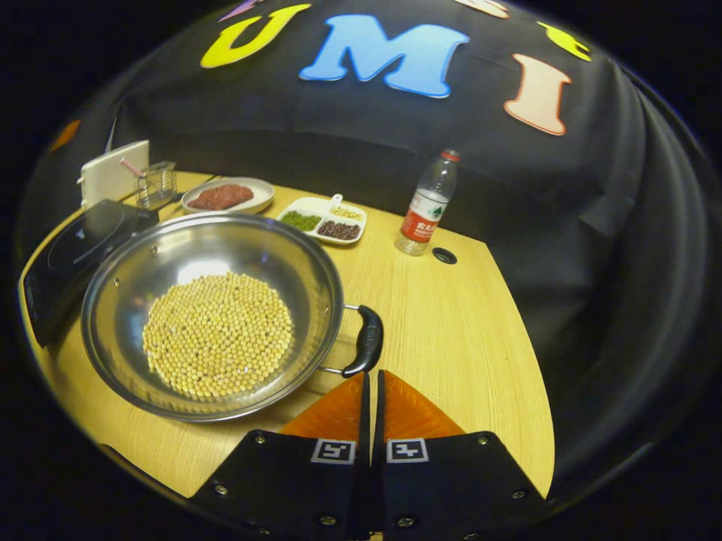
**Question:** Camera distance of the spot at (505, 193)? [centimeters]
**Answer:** The distance between the lens and the spot at (505, 193) is 47.4 cm.

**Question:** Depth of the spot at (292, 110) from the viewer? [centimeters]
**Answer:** The spot at (292, 110) sits 43.8 cm from the camera.

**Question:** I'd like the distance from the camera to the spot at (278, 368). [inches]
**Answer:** The depth of the spot at (278, 368) is 7.3 in.

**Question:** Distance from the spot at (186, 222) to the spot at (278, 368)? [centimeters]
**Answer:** The real-world distance between the spot at (278, 368) and the spot at (186, 222) is approximately 22.3 cm.

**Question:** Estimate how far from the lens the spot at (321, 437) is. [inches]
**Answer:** Looking through the camera, the spot at (321, 437) is about 2.8 in away.

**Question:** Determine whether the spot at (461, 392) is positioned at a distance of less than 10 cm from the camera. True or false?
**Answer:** false

